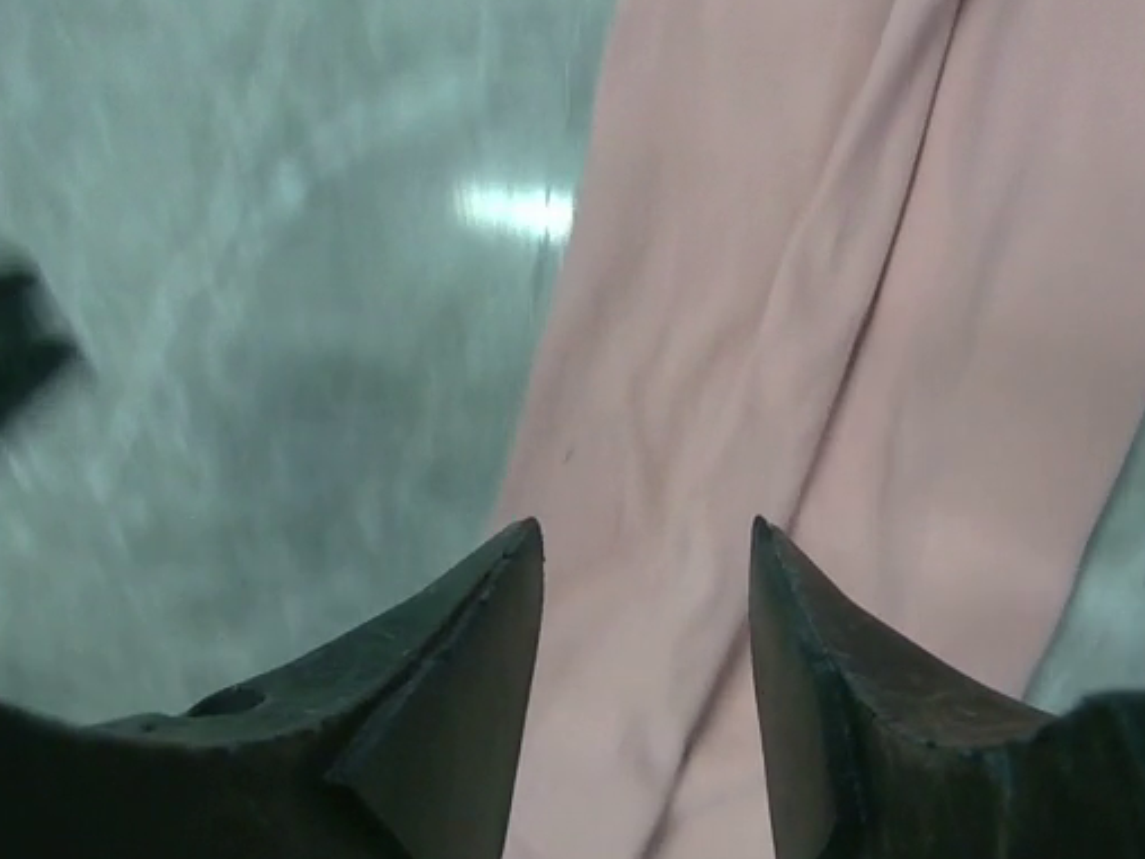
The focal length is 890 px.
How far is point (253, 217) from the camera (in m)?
0.361
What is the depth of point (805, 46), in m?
0.289
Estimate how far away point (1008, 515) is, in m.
0.275
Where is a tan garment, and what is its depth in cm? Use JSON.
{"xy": [918, 149], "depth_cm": 28.0}
